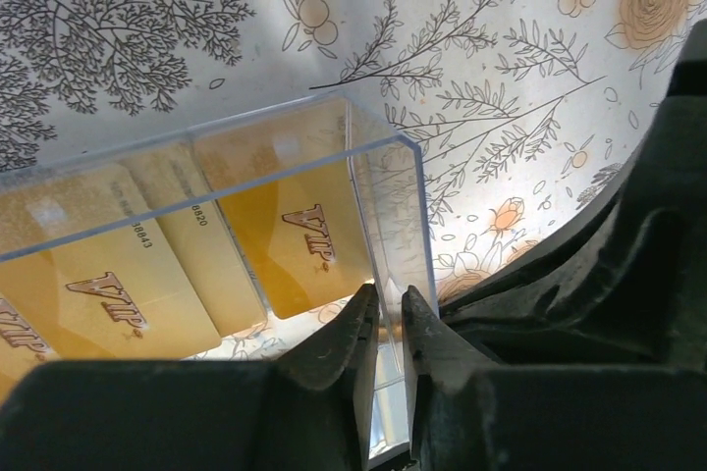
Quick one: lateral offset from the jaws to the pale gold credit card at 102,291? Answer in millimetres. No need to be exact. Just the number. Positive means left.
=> 104
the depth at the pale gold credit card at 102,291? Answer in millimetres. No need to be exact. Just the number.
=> 152
